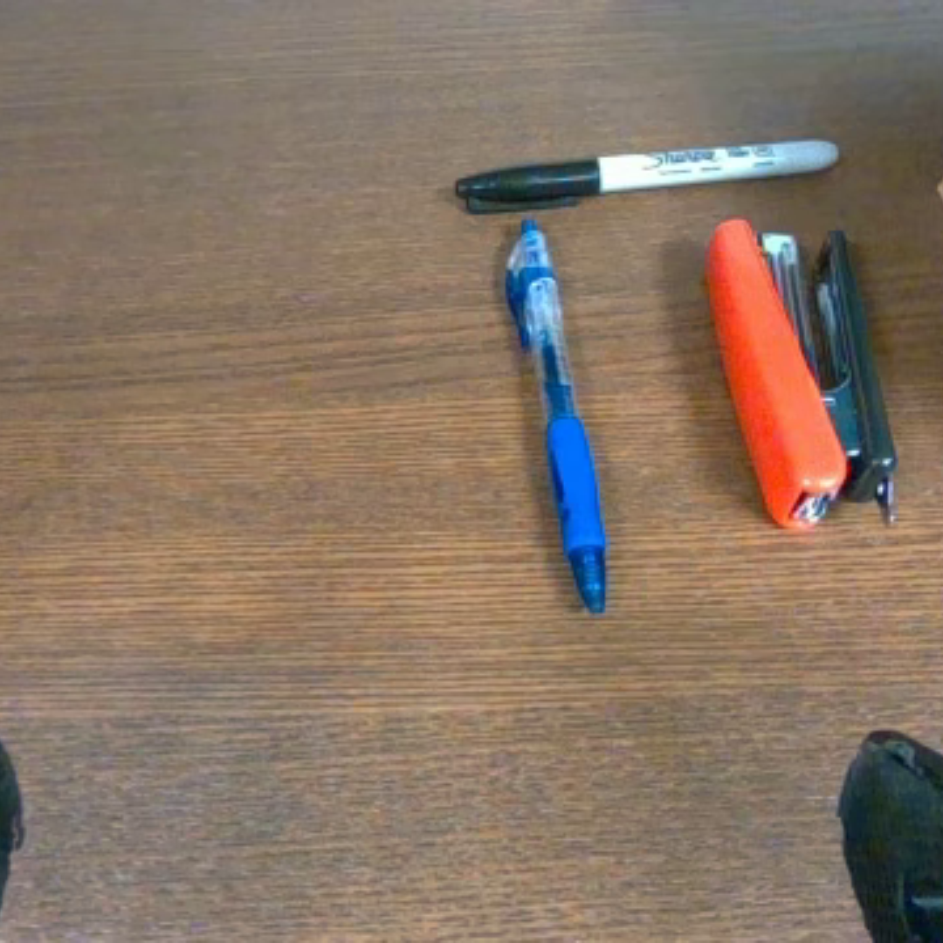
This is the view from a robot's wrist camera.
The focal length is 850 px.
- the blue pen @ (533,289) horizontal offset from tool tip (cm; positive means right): +3
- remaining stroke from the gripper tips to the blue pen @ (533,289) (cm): 20
